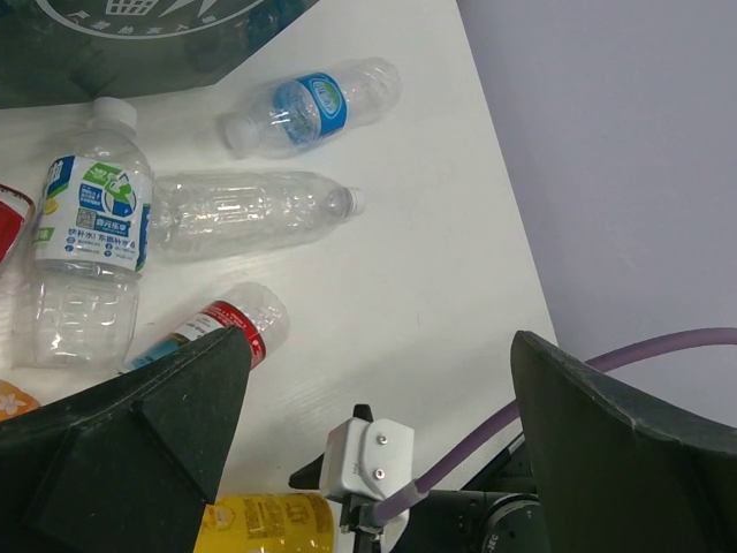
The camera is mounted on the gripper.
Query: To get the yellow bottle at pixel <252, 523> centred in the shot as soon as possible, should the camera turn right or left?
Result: left
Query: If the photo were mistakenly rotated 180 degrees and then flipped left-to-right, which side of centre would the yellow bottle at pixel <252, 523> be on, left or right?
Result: left
